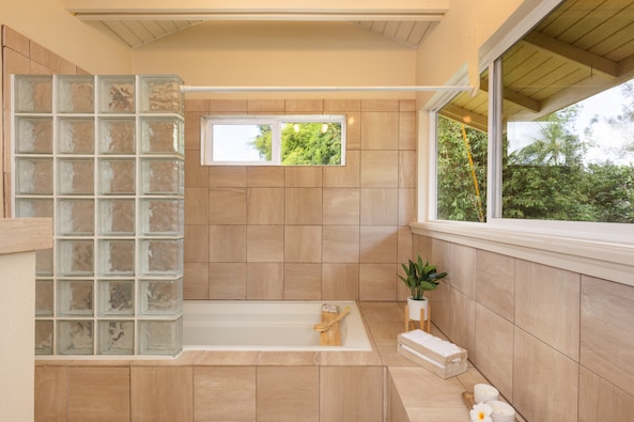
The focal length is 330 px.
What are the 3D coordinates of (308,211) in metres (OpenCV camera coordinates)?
(-0.07, 0.00, 2.56)

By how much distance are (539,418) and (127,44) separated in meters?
3.30

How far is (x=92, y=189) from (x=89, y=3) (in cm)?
127

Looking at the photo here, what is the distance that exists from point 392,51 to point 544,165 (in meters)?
1.78

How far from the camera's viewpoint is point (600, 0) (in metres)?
0.97

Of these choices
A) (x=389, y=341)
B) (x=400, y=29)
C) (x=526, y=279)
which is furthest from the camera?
(x=400, y=29)

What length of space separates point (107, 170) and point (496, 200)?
1873 mm

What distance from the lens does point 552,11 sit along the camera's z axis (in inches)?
45.0

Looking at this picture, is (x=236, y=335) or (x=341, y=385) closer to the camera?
(x=341, y=385)

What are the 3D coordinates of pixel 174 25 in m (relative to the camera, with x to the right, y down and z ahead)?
(-1.08, -1.41, 2.50)

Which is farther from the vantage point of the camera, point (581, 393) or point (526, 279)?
point (526, 279)

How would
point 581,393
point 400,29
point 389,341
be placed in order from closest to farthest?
point 581,393 < point 389,341 < point 400,29

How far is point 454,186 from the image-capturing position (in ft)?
6.74

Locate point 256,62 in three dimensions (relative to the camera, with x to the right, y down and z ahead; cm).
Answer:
(-48, -116, 257)

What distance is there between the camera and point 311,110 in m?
2.55

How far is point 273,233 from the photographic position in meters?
2.56

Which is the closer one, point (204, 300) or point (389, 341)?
point (389, 341)

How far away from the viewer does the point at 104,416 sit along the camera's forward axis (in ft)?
4.94

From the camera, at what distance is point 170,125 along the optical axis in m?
1.60

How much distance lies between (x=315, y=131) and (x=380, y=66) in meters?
0.71

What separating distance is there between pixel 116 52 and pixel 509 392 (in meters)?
3.14

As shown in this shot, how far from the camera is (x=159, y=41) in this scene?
260cm

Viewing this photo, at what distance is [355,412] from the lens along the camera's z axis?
1.47 metres
